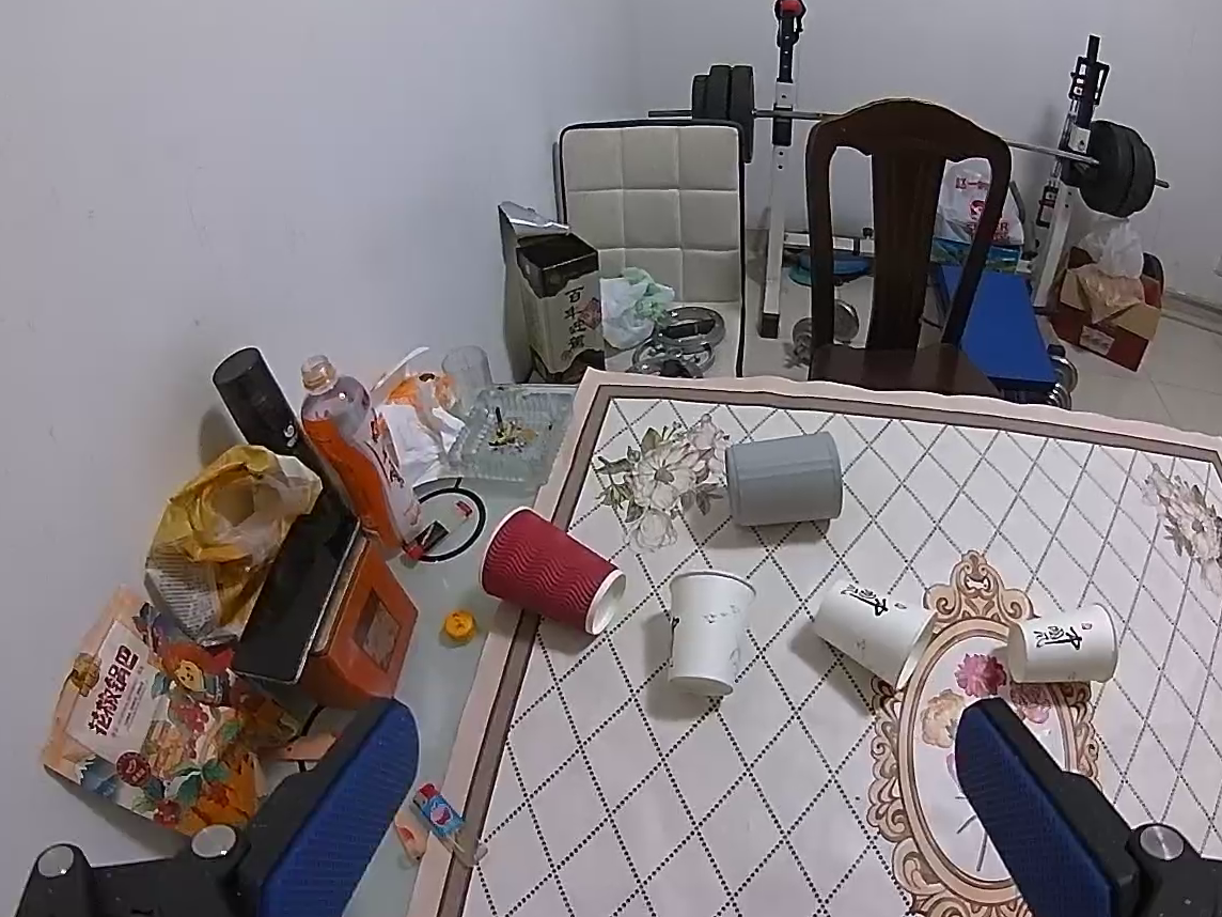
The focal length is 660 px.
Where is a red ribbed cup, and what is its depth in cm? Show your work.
Location: (549, 571)
Edges: (491, 539), (612, 620)
Apparent span = sqrt((612 - 491)^2 + (620 - 539)^2) = 146 px
Physical span ≈ 13.1 cm
Distance from the camera = focal length * physical span / apparent span = 660 * 13.1 / 146 = 59.2 cm
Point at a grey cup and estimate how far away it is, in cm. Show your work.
Location: (781, 481)
Edges: (726, 486), (842, 475)
Apparent span = sqrt((842 - 726)^2 + (486 - 475)^2) = 117 px
Physical span ≈ 10.9 cm
Distance from the camera = focal length * physical span / apparent span = 660 * 10.9 / 117 = 61.5 cm
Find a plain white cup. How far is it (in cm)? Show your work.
Location: (708, 646)
Edges: (671, 627), (744, 640)
Apparent span = sqrt((744 - 671)^2 + (640 - 627)^2) = 74 px
Physical span ≈ 6.0 cm
Distance from the camera = focal length * physical span / apparent span = 660 * 6.0 / 74 = 53.5 cm
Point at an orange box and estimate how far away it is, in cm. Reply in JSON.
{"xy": [356, 640], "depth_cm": 49.5}
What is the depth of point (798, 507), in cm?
61.4
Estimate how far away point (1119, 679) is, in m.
0.517
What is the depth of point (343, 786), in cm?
9.1
